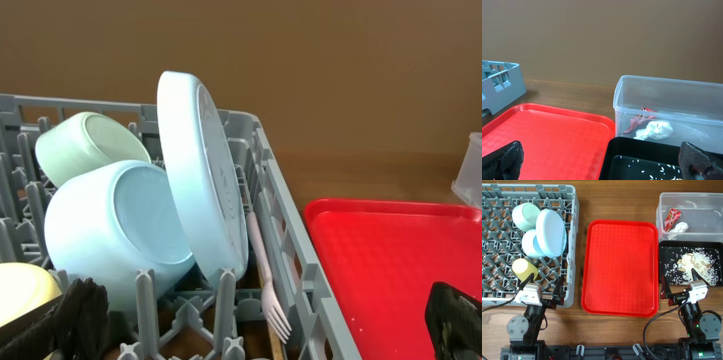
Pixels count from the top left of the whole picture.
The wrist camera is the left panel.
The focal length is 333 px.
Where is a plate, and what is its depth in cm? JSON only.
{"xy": [200, 172], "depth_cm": 20.3}
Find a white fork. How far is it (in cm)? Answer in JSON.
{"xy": [264, 269], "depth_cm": 29.9}
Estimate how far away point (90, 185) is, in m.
0.227
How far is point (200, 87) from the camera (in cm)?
25.1
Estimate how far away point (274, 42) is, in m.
0.558
